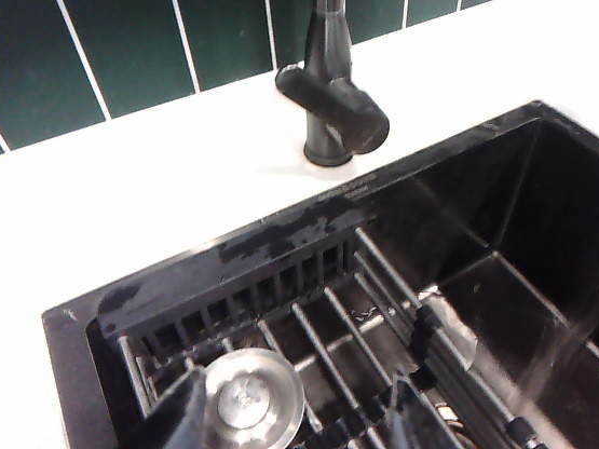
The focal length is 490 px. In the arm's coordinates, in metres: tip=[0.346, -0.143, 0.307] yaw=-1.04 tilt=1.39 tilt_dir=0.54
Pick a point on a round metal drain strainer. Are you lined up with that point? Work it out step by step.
Round metal drain strainer: pixel (248, 398)
Where the gripper would land, going straight down: below the picture
Error right in the picture ≈ -0.075 m
Error up in the picture ≈ 0.127 m
Picture right, in the arm's axes = (cos(yaw), sin(yaw)) = (cos(-1.04), sin(-1.04)) = (0.506, -0.862)
Picture up, in the arm's axes = (-sin(yaw), cos(yaw)) = (0.862, 0.506)
Move = error right * picture right + error up * picture up = -0.075 * (0.506, -0.862) + 0.127 * (0.862, 0.506) = (0.072, 0.129) m
New position = tip + move = (0.346, -0.143) + (0.072, 0.129) = (0.418, -0.014) m
Length of the move = sqrt(0.072^2 + 0.129^2) = 0.148 m
Lined up (within 0.02 m)? 0.148 >= 0.02, so no
